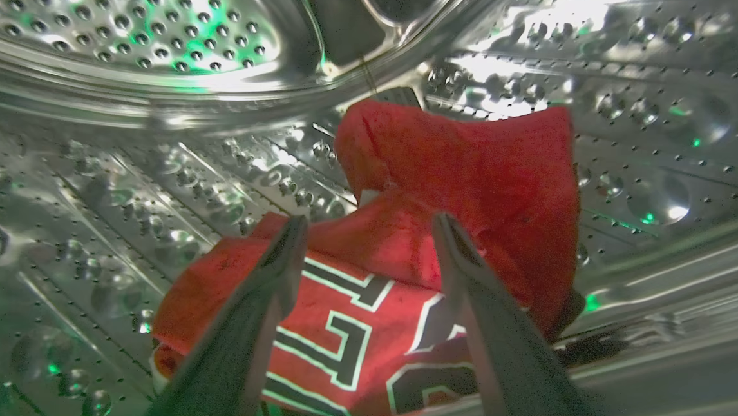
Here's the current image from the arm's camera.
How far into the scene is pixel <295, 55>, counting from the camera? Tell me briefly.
Roughly 0.287 m from the viewpoint.
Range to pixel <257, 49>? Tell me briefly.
About 0.274 m.
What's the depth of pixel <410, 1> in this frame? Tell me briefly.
0.282 m.
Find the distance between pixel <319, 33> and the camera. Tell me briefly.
Roughly 0.283 m.
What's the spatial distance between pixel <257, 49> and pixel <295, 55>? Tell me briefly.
I get 0.032 m.
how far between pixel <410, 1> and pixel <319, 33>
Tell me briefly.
Somewhere around 0.087 m.
